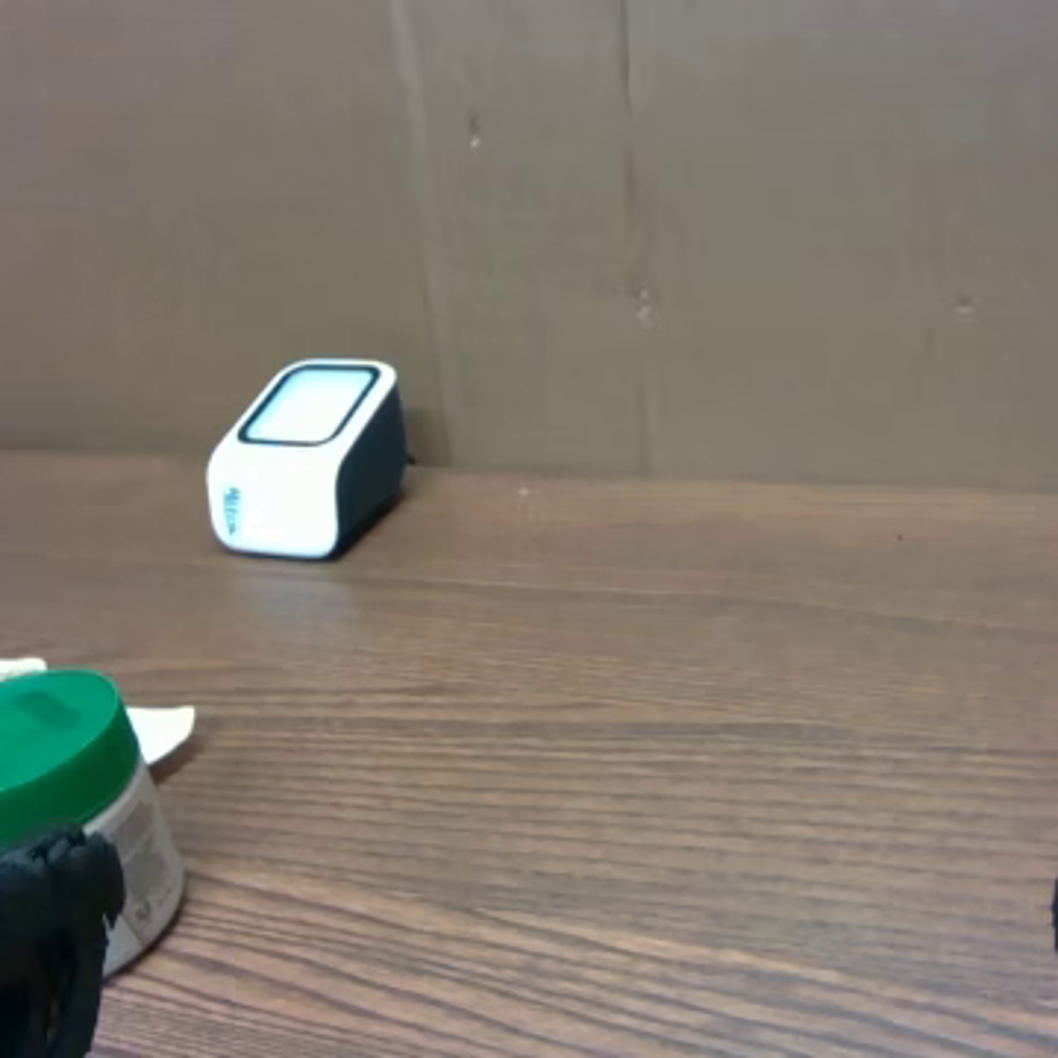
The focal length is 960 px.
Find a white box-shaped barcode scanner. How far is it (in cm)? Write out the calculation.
Location: (307, 465)
Edge pixels: (210, 458), (407, 458)
Size in the image = 407 - 210 = 197 px
Physical size: about 12.0 cm
Distance = focal length * physical size / size in the image = 960 * 12.0 / 197 = 58.5 cm
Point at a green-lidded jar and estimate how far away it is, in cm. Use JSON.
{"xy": [19, 762], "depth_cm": 27.9}
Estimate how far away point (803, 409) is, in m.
0.610
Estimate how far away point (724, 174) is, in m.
0.562
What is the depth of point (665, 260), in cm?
59.2
